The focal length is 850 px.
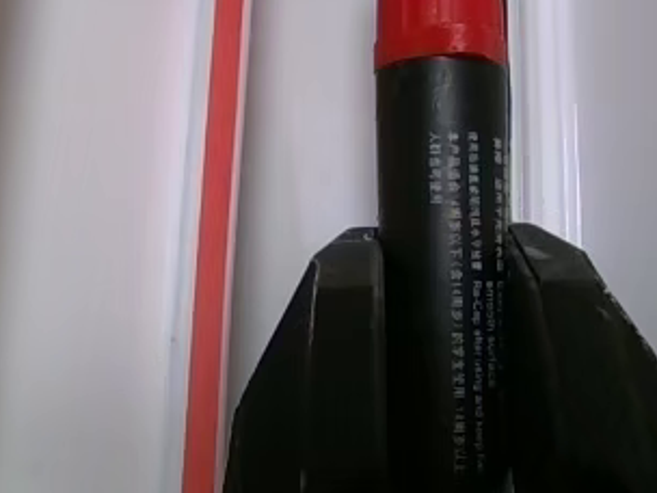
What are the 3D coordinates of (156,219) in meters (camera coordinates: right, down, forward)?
(-0.027, -0.004, 0.134)

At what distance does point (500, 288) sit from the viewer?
0.347 ft

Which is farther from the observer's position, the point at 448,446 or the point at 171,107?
the point at 171,107

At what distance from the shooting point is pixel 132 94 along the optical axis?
0.136 m

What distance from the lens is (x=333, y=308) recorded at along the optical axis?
97 millimetres

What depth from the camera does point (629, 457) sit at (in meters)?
0.077

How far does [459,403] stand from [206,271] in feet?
0.153

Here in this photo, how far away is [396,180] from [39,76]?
61 mm

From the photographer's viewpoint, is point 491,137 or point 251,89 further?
point 251,89

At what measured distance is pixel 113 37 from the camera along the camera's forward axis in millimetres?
137

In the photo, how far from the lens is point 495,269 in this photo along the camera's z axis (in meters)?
0.106

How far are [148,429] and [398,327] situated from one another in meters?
0.044

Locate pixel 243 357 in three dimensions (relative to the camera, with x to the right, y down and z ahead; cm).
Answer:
(-1.3, 1.7, 13.4)

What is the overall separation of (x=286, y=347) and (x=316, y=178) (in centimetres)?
5.5

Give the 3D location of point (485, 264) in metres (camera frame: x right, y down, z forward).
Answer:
(0.019, 0.002, 0.105)

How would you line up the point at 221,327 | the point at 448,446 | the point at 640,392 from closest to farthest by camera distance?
the point at 640,392 → the point at 448,446 → the point at 221,327

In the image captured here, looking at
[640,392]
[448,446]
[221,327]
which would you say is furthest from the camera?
[221,327]

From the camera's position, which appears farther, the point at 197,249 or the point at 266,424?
the point at 197,249

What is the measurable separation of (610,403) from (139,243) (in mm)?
77

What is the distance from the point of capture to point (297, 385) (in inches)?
3.46

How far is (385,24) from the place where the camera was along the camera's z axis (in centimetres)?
11.0

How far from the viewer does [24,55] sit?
0.434 feet
